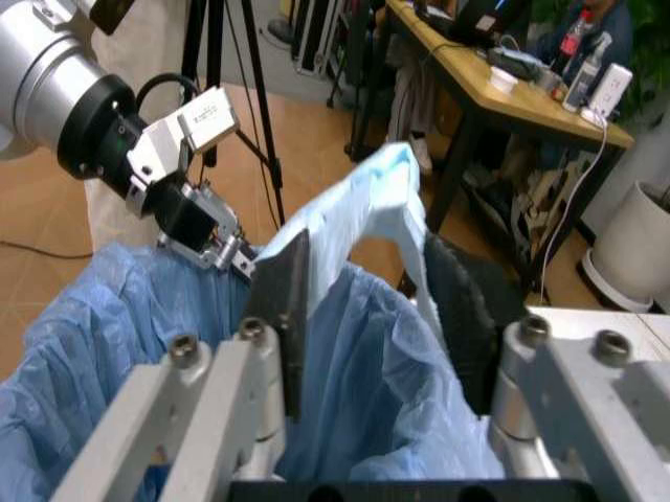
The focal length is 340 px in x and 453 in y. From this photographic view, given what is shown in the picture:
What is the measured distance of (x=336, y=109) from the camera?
261.2 centimetres

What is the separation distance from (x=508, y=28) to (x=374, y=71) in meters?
0.674

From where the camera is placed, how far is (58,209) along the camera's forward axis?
134.1cm

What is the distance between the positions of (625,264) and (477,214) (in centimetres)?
81.8

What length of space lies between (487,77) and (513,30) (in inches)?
21.89

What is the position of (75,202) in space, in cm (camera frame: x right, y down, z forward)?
(-105.6, -16.2, 138.4)

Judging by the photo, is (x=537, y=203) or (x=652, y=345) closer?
(x=652, y=345)

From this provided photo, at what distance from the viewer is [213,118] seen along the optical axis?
11.35 inches

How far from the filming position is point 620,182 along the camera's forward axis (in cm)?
229.2

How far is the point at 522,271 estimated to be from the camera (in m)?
1.732

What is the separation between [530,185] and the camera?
208.5 cm

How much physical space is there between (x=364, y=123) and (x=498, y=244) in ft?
3.157

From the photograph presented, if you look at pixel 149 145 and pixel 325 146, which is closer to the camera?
pixel 149 145

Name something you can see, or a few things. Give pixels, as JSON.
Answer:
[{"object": "bag", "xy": [372, 209]}]

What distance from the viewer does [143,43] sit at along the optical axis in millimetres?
655

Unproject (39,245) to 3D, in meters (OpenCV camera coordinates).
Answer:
(-1.063, -0.026, 1.217)

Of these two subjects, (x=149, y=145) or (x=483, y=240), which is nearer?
(x=149, y=145)

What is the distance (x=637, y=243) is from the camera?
1.805 m
